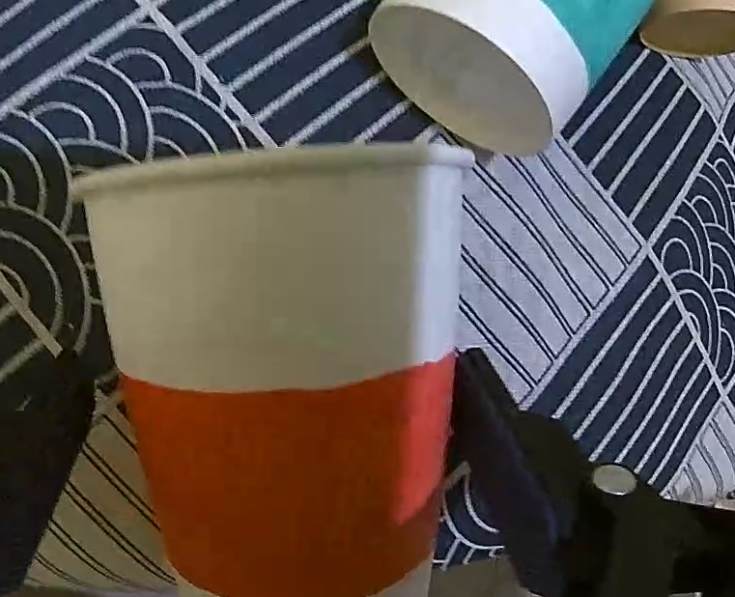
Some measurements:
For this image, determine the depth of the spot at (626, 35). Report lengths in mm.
132
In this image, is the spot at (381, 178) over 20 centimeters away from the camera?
nope
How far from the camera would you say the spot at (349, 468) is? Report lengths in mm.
90
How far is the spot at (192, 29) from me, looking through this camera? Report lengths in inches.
5.5
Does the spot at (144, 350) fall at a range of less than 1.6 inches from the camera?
nope
